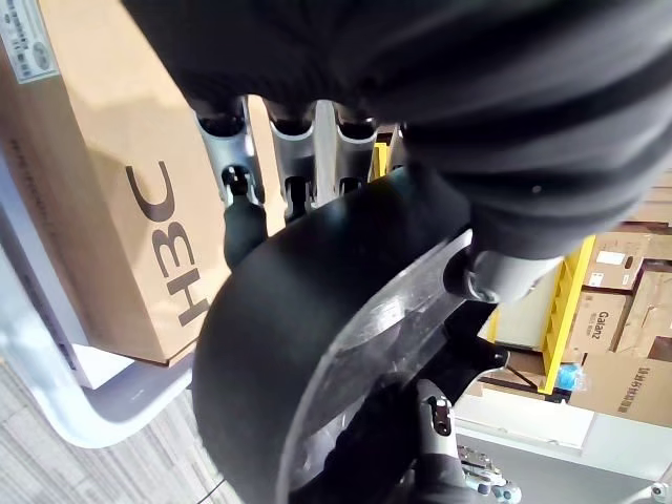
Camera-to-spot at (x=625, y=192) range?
5.9 centimeters

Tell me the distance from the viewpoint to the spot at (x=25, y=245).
22.2 centimeters

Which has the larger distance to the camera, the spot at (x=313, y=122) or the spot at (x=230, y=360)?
the spot at (x=313, y=122)

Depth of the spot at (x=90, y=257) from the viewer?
21.6 centimeters

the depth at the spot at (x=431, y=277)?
15.8 centimeters

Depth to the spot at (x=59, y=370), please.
21.8 centimeters

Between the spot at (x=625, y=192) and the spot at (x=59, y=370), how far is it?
29.8 centimeters

